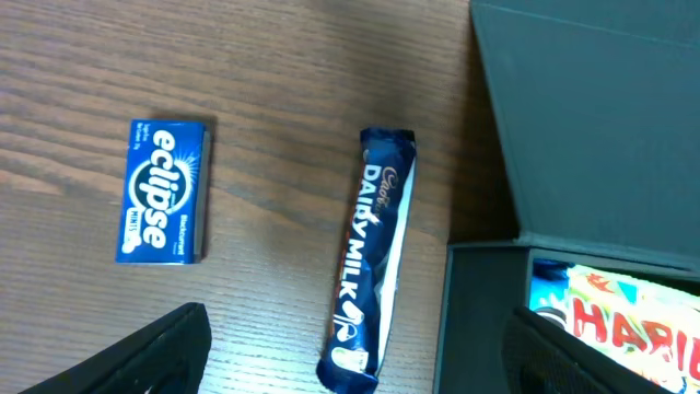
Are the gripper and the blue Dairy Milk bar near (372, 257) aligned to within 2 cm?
No.
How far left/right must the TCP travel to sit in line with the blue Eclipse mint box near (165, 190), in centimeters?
9.7 cm to the left.
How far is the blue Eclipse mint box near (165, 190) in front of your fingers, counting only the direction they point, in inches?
3.8 in.
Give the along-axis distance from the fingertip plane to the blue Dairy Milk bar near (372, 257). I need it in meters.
0.085 m.
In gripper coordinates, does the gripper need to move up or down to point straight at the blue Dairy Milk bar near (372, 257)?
Down.
